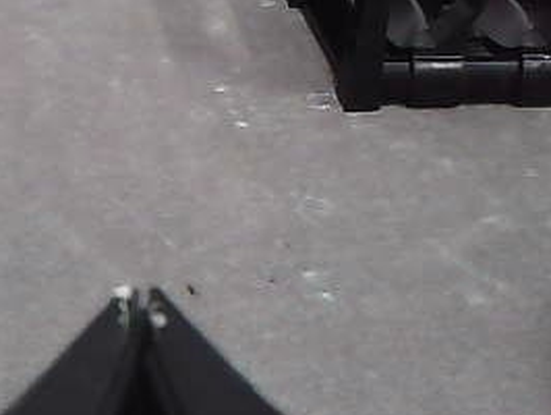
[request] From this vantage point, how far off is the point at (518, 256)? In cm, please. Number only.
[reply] 35.8
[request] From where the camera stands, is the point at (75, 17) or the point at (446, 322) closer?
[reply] point at (446, 322)
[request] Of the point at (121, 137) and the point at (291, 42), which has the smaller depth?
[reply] point at (121, 137)
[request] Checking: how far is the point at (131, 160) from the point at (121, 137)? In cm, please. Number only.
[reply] 1.6
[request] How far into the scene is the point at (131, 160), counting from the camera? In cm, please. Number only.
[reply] 36.9
